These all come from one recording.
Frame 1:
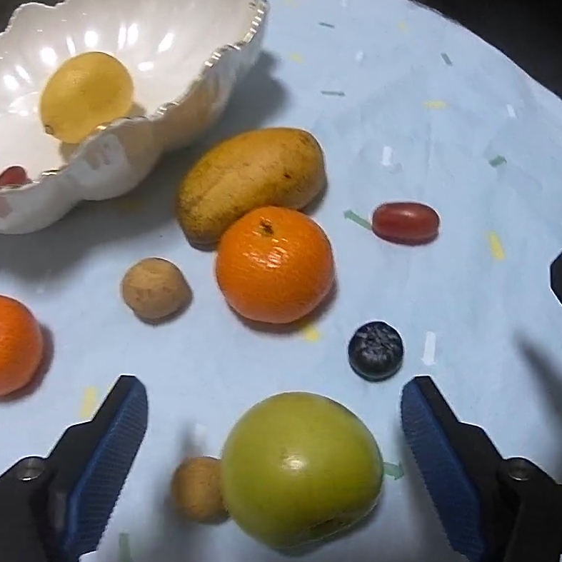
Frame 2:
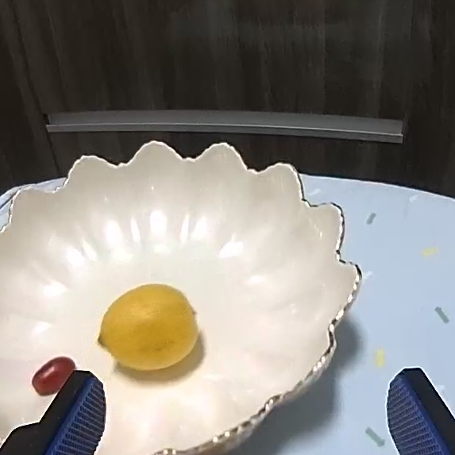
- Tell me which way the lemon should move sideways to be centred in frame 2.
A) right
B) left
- A) right
